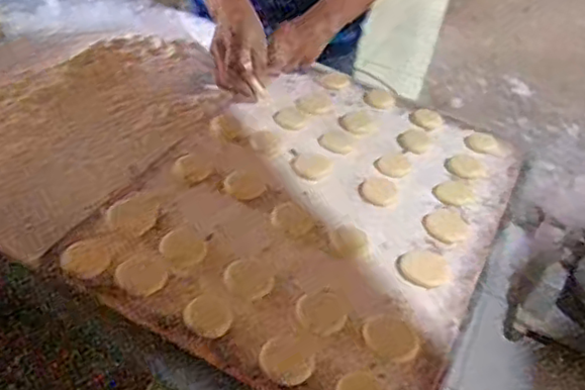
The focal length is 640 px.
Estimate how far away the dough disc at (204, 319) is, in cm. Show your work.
Edge pixels: (182, 316), (233, 316)
True span ≈ 5.3 cm
Span in the image = 233 - 182 = 51 px
Depth = focal length · true span / span in the image = 640 · 5.3 / 51 = 66.5 cm
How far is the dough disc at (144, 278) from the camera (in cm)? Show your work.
Edge pixels: (113, 275), (168, 275)
True span ≈ 6.1 cm
Span in the image = 168 - 113 = 55 px
Depth = focal length · true span / span in the image = 640 · 6.1 / 55 = 71.0 cm
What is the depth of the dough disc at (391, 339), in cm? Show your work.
Edge pixels: (363, 339), (419, 339)
True span ≈ 5.8 cm
Span in the image = 419 - 363 = 56 px
Depth = focal length · true span / span in the image = 640 · 5.8 / 56 = 66.3 cm
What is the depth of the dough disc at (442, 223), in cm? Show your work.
Edge pixels: (422, 225), (468, 225)
True span ≈ 5.7 cm
Span in the image = 468 - 422 = 46 px
Depth = focal length · true span / span in the image = 640 · 5.7 / 46 = 79.3 cm
